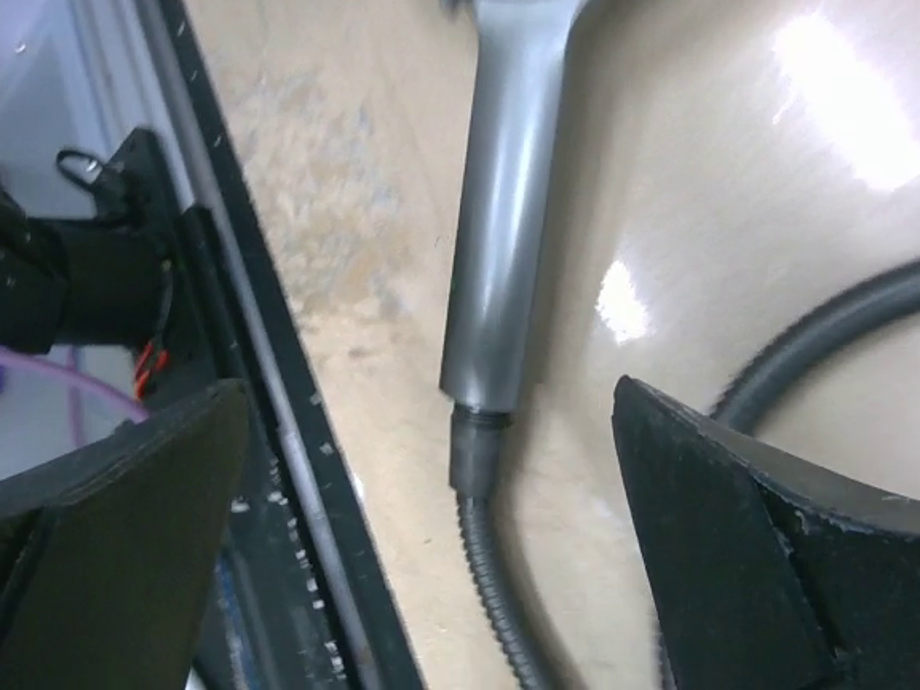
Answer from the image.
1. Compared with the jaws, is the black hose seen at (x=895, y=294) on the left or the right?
right
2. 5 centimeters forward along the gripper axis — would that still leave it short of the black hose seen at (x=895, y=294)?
No
